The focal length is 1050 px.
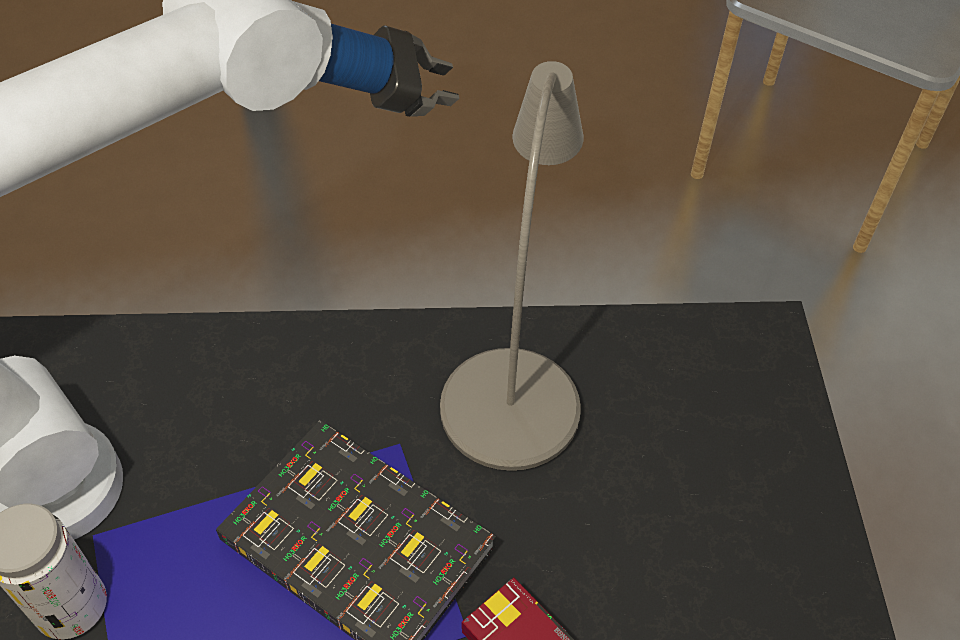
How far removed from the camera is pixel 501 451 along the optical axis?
1101 millimetres

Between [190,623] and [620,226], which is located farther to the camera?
[620,226]

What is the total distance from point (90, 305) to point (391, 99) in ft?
4.195

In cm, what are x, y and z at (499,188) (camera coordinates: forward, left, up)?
(229.2, -4.3, 28.7)

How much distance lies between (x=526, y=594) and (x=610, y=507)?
0.144 metres

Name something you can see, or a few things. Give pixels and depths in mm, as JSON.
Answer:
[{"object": "jar", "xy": [48, 573], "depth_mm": 892}]

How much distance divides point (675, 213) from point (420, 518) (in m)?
1.367

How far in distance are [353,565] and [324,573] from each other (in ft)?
0.094

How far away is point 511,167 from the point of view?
7.649 feet

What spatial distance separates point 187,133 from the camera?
7.827ft

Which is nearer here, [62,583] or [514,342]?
[62,583]

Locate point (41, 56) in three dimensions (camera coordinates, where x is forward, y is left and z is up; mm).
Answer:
(2544, 1064, 639)

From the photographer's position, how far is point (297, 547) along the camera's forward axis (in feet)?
3.365

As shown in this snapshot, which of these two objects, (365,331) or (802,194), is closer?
(365,331)

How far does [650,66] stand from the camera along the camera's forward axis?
254.7cm

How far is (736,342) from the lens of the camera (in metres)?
1.213

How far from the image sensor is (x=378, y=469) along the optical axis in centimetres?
107.9

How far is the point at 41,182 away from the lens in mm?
2287
